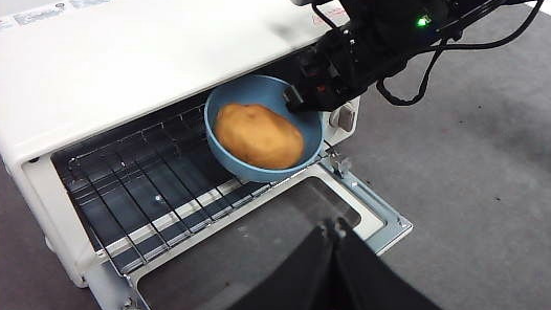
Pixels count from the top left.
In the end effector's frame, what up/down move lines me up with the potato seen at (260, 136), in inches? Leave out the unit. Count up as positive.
-4
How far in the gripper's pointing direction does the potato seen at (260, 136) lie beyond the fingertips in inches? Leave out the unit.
13
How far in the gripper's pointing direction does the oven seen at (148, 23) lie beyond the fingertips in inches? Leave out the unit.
15
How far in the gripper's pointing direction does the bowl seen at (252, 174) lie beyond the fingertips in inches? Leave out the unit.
12
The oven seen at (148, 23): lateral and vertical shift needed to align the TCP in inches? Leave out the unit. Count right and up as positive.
-7, 0
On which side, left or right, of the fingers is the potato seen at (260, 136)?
left
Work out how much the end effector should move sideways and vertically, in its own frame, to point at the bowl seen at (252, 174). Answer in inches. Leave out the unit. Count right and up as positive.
-3, -5
